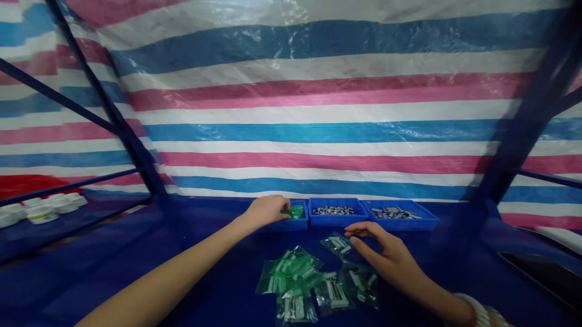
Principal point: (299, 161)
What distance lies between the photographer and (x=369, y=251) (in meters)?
0.21

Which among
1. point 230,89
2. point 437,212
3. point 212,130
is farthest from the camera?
point 437,212

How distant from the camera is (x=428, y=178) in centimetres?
46.5

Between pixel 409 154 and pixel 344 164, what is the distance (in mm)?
185

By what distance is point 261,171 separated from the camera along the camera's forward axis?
0.53 meters

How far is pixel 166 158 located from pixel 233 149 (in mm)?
300

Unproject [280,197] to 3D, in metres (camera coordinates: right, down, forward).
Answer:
(-0.043, 0.108, 0.331)

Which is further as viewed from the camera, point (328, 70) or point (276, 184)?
point (276, 184)

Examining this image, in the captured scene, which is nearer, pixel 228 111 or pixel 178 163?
pixel 228 111

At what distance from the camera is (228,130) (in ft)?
1.57

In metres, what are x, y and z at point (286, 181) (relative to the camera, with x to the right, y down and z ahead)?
(-0.046, 0.098, 0.539)

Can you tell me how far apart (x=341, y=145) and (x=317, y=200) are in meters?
0.23

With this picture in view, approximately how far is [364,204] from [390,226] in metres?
0.08

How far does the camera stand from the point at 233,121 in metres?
0.45

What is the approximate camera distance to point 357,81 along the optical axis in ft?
1.14

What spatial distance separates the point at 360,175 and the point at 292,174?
23.3cm

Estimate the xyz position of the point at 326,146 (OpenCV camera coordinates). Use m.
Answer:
(0.085, -0.061, 0.447)

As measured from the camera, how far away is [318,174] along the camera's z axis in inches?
20.18

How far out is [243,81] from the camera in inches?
14.69

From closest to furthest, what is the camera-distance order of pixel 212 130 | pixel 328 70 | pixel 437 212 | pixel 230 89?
pixel 328 70, pixel 230 89, pixel 212 130, pixel 437 212

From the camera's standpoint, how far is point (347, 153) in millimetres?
445

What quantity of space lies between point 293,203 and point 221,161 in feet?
1.08
